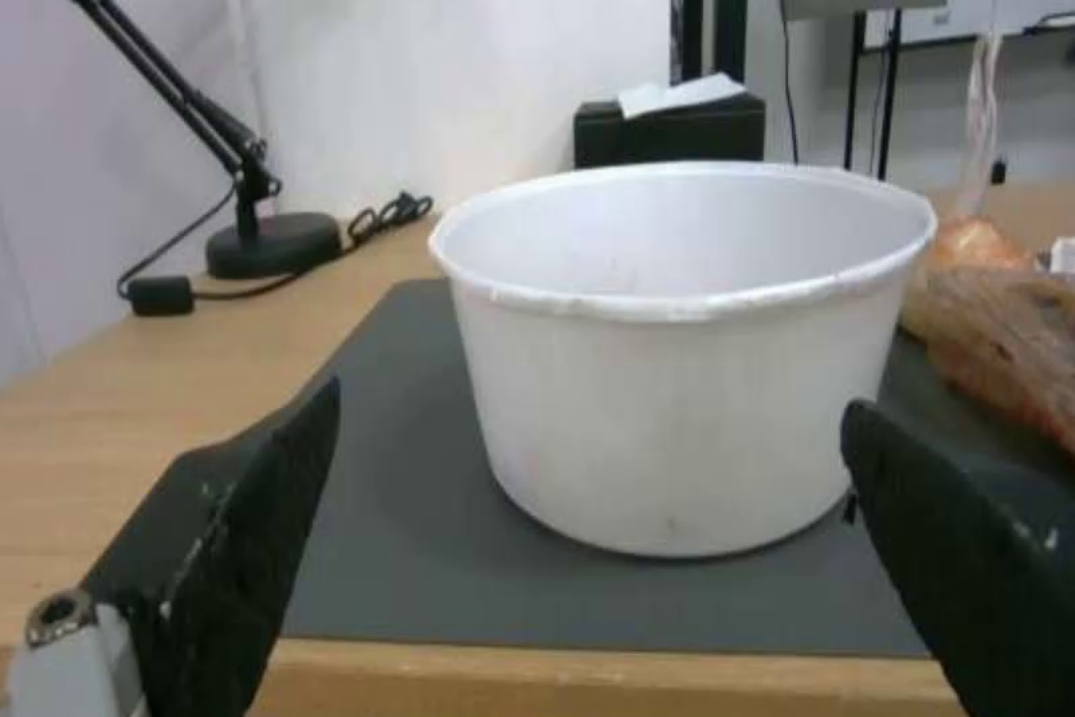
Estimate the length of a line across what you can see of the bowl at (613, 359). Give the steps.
Physical span ≈ 17.1 cm
Edges: (466, 359), (885, 359)
Apparent span = 885 - 466 = 419 px
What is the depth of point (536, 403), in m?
0.257
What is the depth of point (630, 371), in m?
0.229
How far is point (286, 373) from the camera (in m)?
0.458
